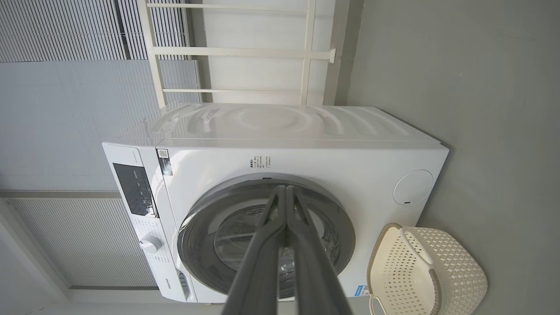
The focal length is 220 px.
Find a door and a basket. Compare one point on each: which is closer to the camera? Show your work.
Door: pixel (193, 236), depth ≈ 51.6 cm
Basket: pixel (437, 271), depth ≈ 38.1 cm
Comparison: 38.1 < 51.6
Closer to the camera: basket
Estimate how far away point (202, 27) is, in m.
1.026
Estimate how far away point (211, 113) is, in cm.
62.9
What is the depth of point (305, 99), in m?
1.092
